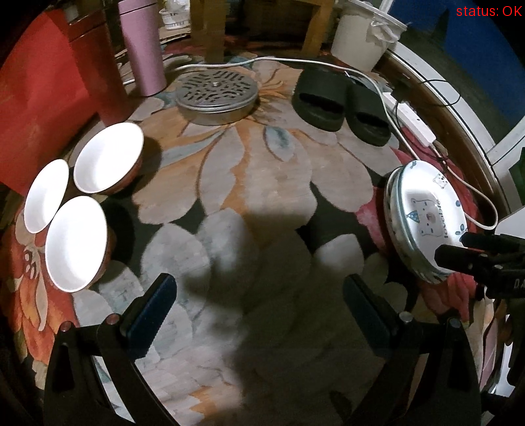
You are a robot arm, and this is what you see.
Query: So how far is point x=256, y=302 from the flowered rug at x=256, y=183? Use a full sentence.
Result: A straight line from point x=256, y=302 to the flowered rug at x=256, y=183 would be 144 mm long.
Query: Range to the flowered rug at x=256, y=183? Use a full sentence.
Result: Seen from the camera, the flowered rug at x=256, y=183 lies at a depth of 252 mm.
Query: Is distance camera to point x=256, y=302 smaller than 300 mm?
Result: Yes
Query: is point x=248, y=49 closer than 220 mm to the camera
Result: No
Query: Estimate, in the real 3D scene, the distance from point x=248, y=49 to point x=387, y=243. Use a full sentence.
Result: The direct distance between point x=248, y=49 and point x=387, y=243 works out to 573 mm.
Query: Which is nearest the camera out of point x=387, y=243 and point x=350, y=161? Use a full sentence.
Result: Out of point x=387, y=243 and point x=350, y=161, closest to the camera is point x=387, y=243.
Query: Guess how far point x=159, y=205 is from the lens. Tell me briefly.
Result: Judging by eye, point x=159, y=205 is 224 mm from the camera.
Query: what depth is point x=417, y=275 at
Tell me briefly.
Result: Measured from the camera, point x=417, y=275 is 202 mm away.
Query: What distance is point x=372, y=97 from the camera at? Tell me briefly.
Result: The depth of point x=372, y=97 is 309 mm.
